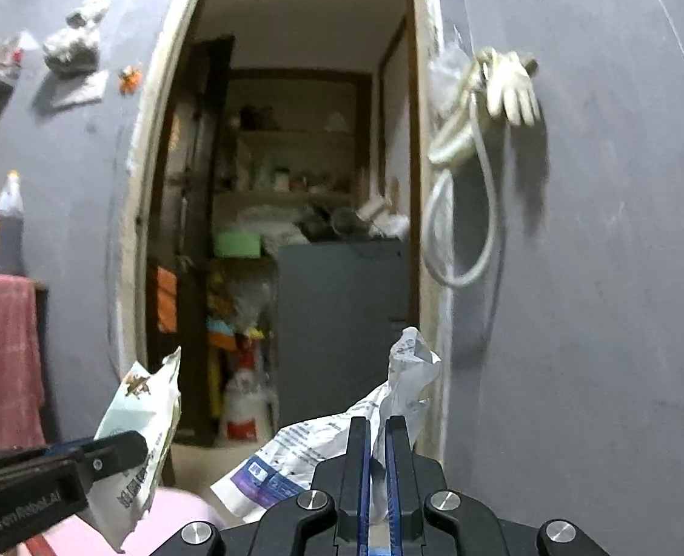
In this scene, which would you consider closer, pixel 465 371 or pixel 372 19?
pixel 465 371

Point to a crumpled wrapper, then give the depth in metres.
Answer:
[315, 446], 0.132 metres

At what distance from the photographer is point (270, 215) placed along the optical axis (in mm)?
2036

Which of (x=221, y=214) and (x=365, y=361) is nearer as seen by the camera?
(x=365, y=361)

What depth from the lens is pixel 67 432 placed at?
2.219 ft

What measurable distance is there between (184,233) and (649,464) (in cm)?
172.6

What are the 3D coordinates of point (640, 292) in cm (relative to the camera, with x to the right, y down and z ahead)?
(41.1, 0.4, 39.5)

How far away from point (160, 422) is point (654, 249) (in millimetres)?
567

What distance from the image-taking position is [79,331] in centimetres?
70.6

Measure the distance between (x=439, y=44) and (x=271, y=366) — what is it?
1.50 m

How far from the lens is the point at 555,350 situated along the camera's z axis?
0.58m

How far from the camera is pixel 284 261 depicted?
115.9 cm

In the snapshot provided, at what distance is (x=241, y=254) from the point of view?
189.2 centimetres

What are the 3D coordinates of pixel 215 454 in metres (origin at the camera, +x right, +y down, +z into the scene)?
(-0.564, 0.743, 1.417)

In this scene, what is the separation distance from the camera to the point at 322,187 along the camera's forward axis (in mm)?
2145

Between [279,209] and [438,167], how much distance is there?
1.43m

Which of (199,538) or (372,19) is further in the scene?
(372,19)

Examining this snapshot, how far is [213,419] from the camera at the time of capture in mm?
1579
